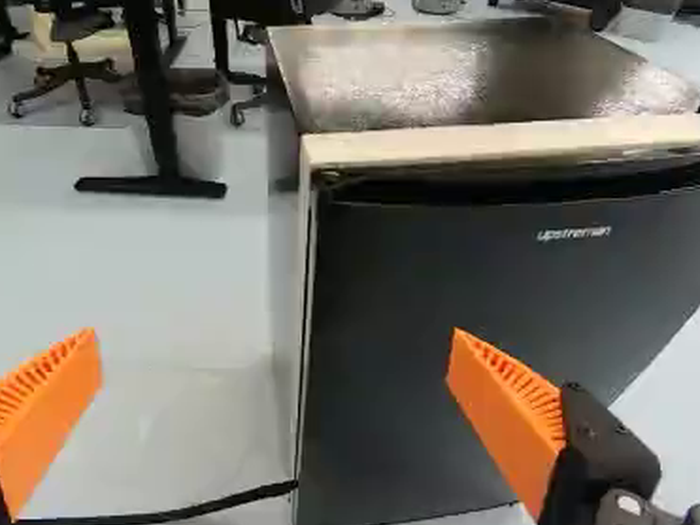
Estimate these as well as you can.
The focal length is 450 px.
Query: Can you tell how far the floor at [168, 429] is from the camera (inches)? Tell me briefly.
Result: 36.4 inches.
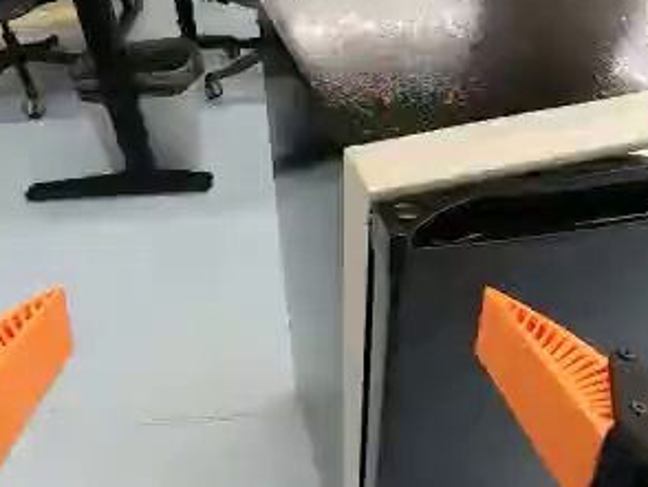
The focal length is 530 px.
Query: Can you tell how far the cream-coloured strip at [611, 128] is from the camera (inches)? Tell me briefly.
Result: 13.5 inches.
